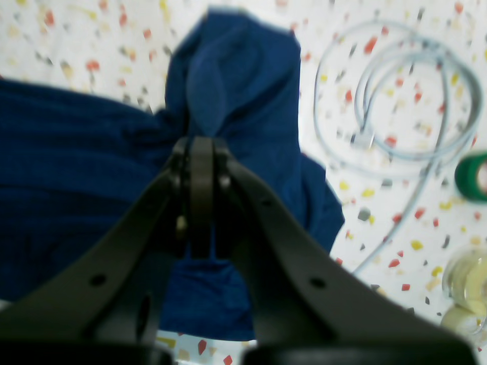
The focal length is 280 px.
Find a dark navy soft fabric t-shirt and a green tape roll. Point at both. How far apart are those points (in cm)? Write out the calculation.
Dark navy soft fabric t-shirt: at (22, 162), depth ~ 26.6 cm
Green tape roll: at (482, 174), depth ~ 28.3 cm
Difference across the image ~ 46.2 cm
Depth difference = 28.3 - 26.6 = 1.7 cm
Total distance = sqrt(difference across the image**2 + depth difference**2) = sqrt(46.2**2 + 1.7**2) = 46.2 cm
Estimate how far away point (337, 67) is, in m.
0.29
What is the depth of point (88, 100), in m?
0.28
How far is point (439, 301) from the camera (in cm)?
28.5
